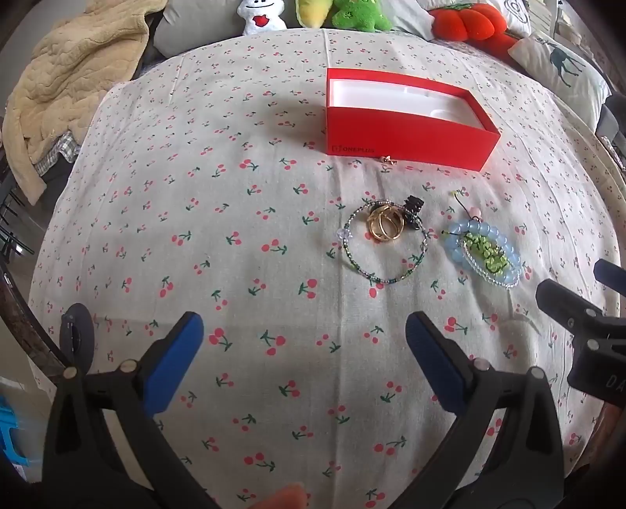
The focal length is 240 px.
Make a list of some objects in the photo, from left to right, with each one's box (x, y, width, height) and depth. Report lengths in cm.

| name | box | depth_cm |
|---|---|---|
| red box | [326, 68, 174, 103] | 17.4 |
| green beaded bracelet | [337, 200, 91, 85] | 17.2 |
| gold ring | [366, 205, 39, 37] | 17.6 |
| black hair clip | [404, 195, 21, 34] | 16.8 |
| blue bead bracelet | [444, 219, 78, 70] | 16.4 |

